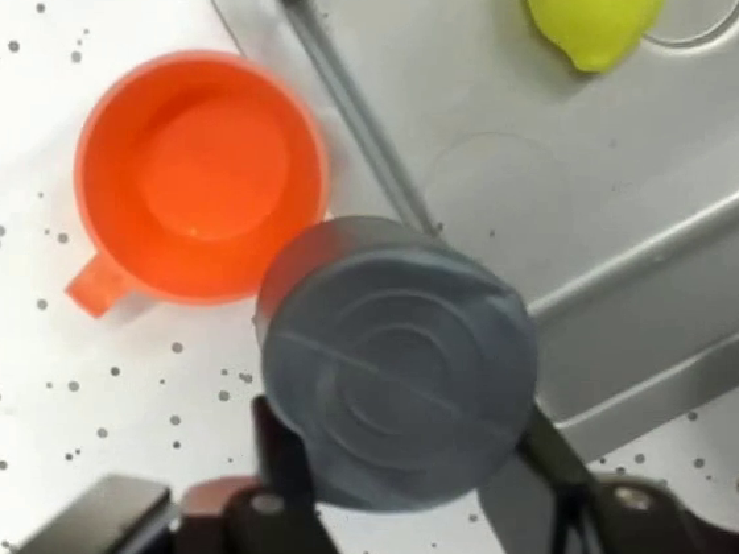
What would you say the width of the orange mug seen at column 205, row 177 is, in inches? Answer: 2.5 inches
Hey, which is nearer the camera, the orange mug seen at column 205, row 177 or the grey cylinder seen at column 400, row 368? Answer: the grey cylinder
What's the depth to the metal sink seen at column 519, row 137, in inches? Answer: 12.4 inches
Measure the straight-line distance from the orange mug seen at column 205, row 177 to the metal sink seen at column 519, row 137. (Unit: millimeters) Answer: 120 millimeters
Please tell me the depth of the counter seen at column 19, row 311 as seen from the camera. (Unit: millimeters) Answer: 273 millimeters
